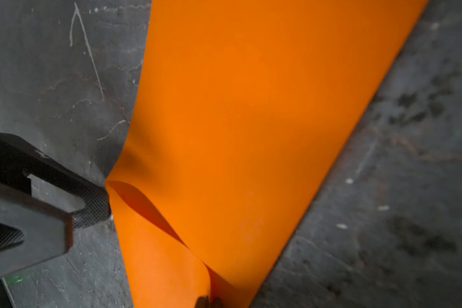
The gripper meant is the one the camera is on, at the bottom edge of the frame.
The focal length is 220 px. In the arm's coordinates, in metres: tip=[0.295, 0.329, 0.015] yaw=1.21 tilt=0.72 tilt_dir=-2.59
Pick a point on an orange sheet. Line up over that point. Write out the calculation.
Orange sheet: at (265, 68)
Where the gripper would land: (213, 302)
Offset right in the picture: about 0.026 m
Offset up in the picture: about 0.088 m
Picture right, in the arm's axes = (cos(yaw), sin(yaw)) = (cos(1.21), sin(1.21)) = (0.353, 0.936)
Picture up, in the arm's axes = (-sin(yaw), cos(yaw)) = (-0.936, 0.353)
Move = offset right * picture right + offset up * picture up = 0.026 * (0.353, 0.936) + 0.088 * (-0.936, 0.353) = (-0.073, 0.055) m
New position = tip + move = (0.295, 0.329) + (-0.073, 0.055) = (0.222, 0.384) m
Distance to move = sqrt((-0.073)^2 + 0.055^2) = 0.091 m
Already lined up (within 0.02 m)? 0.091 >= 0.02, so no
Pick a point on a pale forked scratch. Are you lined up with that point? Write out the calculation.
Pale forked scratch: at (76, 11)
Where the gripper would land: (213, 302)
Offset right in the picture: about -0.104 m
Offset up in the picture: about 0.154 m
Picture right, in the arm's axes = (cos(yaw), sin(yaw)) = (cos(1.21), sin(1.21)) = (0.353, 0.936)
Picture up, in the arm's axes = (-sin(yaw), cos(yaw)) = (-0.936, 0.353)
Move = offset right * picture right + offset up * picture up = -0.104 * (0.353, 0.936) + 0.154 * (-0.936, 0.353) = (-0.181, -0.043) m
New position = tip + move = (0.295, 0.329) + (-0.181, -0.043) = (0.114, 0.286) m
Distance to move = sqrt((-0.181)^2 + (-0.043)^2) = 0.186 m
Lined up (within 0.02 m)? 0.186 >= 0.02, so no
